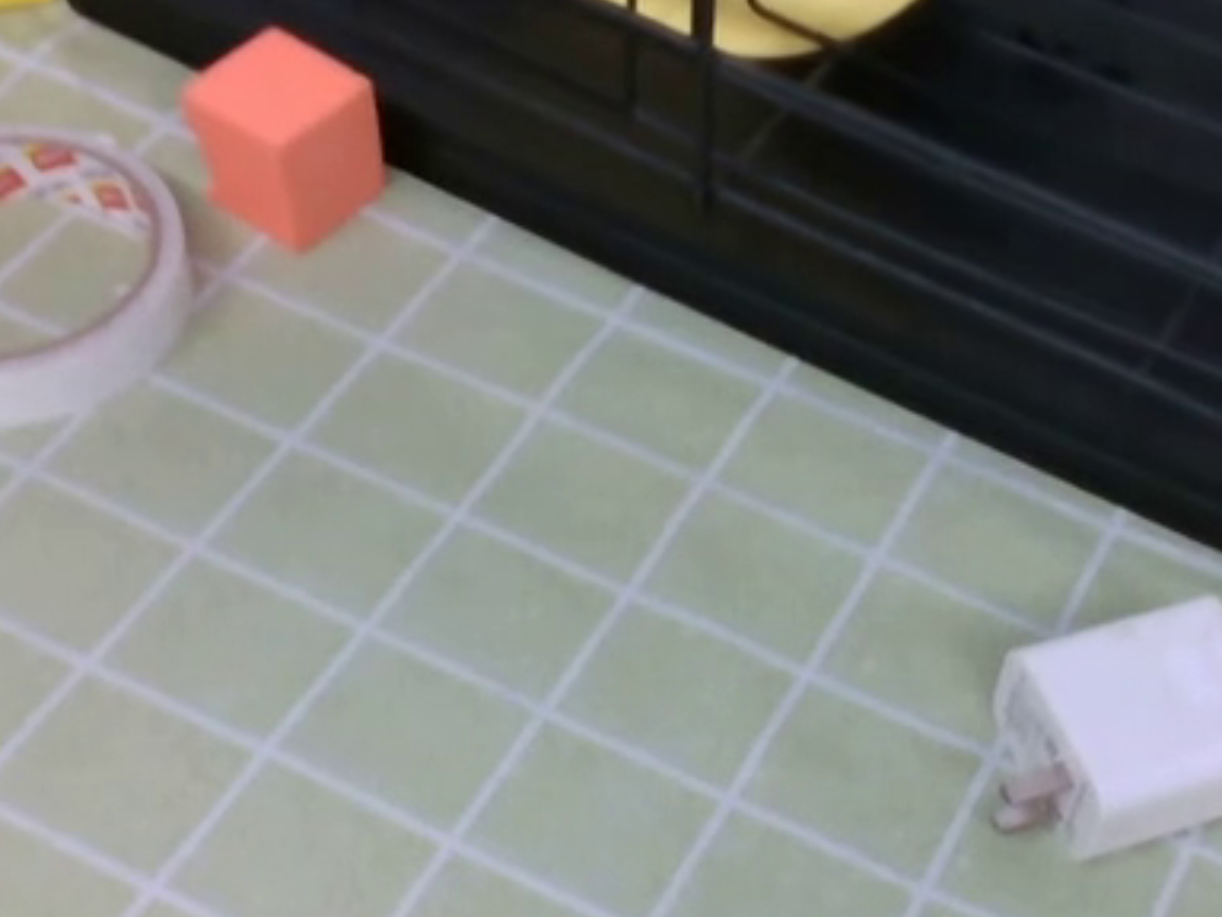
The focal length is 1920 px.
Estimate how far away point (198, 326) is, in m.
0.520
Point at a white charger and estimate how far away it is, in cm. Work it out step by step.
Position in the image: (1150, 730)
Edges: (1106, 625), (1169, 835)
Apparent size = sqrt((1169 - 1106)**2 + (835 - 625)**2) = 219 px
Physical size ~ 5.1 cm
Depth = focal length * physical size / apparent size = 1920 * 5.1 / 219 = 44.7 cm
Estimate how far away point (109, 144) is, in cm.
53.7
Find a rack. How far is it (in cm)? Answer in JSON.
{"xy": [1086, 186], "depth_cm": 55.3}
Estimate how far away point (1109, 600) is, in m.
0.496
